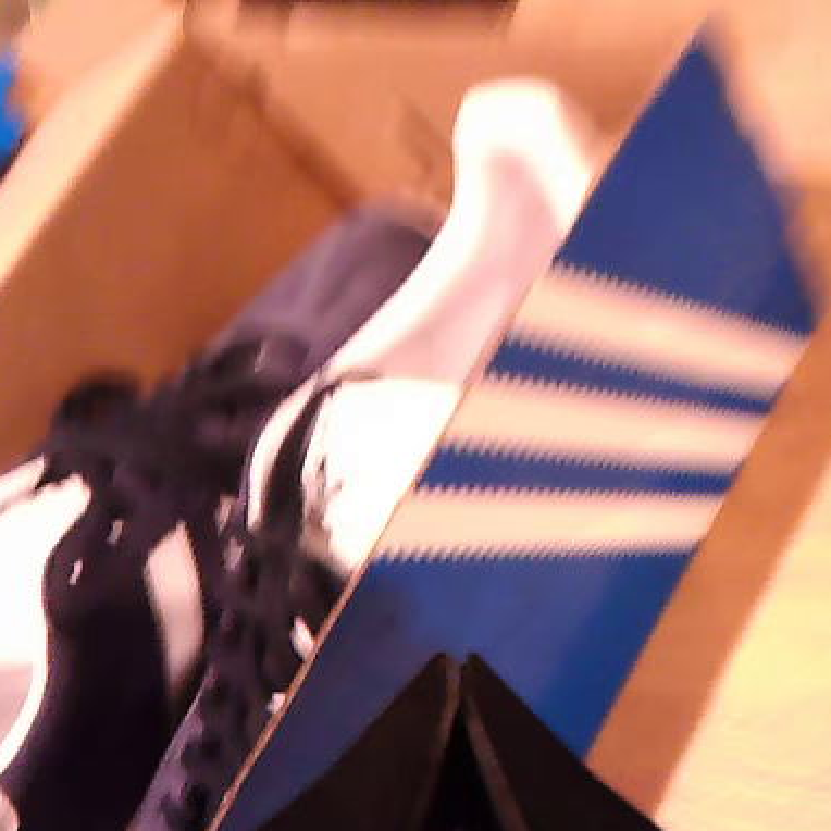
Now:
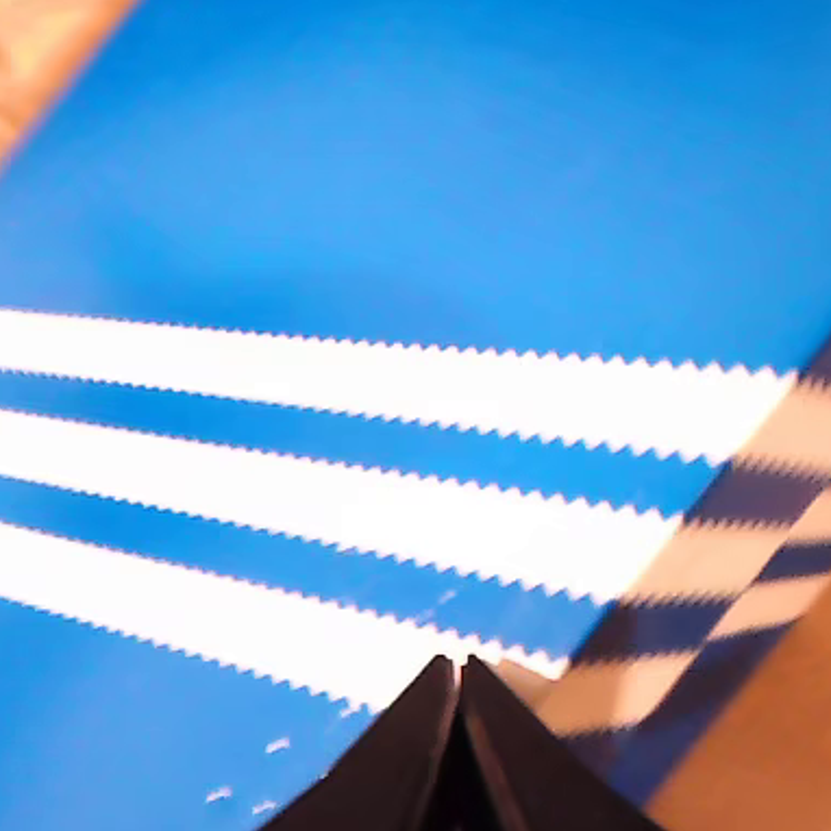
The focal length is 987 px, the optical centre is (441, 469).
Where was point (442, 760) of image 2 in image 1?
on the gripper
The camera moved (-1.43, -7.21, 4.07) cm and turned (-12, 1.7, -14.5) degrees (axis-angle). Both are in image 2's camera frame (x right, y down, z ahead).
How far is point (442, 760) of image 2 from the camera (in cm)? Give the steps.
Match in image 1: it moves with the camera, so can't triangulate
Estimated depth ≈ 10.4 cm
